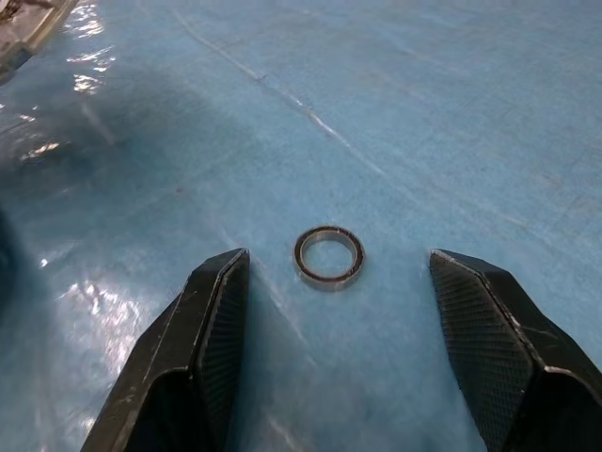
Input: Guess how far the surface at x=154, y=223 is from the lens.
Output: The distance between the lens and the surface at x=154, y=223 is 4.7 inches.
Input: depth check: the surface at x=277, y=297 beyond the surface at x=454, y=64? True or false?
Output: false
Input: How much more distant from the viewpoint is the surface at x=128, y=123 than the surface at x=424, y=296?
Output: Measured from the camera, the surface at x=128, y=123 sits behind the surface at x=424, y=296 by 2.0 inches.
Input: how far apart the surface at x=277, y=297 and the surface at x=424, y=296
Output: The distance from the surface at x=277, y=297 to the surface at x=424, y=296 is 1.6 inches.
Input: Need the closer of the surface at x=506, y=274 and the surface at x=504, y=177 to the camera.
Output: Looking at the surface at x=506, y=274 and the surface at x=504, y=177, what sits nearer the lens is the surface at x=506, y=274.
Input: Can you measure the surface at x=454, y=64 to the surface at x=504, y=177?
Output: The distance separating the surface at x=454, y=64 and the surface at x=504, y=177 is roughly 3.0 inches.
